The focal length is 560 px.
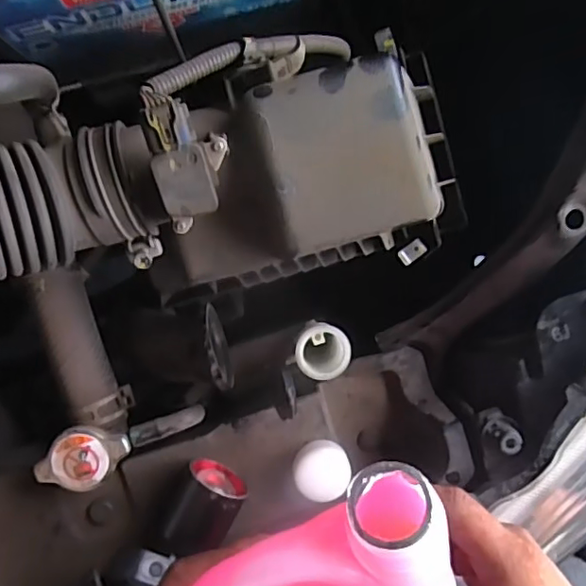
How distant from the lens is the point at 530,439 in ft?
1.216

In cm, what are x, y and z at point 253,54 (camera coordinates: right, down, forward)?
(-2.2, -13.3, 31.5)

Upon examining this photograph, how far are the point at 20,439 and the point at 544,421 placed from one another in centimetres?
41.3

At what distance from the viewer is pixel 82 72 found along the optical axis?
1.410 feet

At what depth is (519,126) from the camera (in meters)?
0.498

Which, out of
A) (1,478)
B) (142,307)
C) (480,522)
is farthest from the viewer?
(142,307)

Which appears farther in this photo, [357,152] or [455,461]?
[455,461]

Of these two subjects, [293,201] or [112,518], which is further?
[112,518]

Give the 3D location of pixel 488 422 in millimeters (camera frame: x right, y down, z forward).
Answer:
(132, 88, 382)

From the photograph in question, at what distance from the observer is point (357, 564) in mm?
237

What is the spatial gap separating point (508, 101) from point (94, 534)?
0.488 metres

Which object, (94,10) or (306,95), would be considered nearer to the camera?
(306,95)

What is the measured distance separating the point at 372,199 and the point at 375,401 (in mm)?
173

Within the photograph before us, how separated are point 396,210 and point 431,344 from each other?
5.33 inches

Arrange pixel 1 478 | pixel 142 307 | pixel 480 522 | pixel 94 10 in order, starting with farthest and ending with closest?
pixel 142 307, pixel 1 478, pixel 94 10, pixel 480 522

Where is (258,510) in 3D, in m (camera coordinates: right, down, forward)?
(-0.025, 0.158, 0.408)

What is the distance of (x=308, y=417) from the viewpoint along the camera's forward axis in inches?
16.07

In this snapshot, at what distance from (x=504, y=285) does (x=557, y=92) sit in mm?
193

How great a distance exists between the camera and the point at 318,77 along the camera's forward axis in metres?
0.303

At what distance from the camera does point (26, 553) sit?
1.316ft

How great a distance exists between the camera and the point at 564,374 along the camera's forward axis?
36.2 centimetres

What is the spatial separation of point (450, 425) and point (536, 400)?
0.058 m

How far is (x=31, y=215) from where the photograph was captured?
1.009 feet
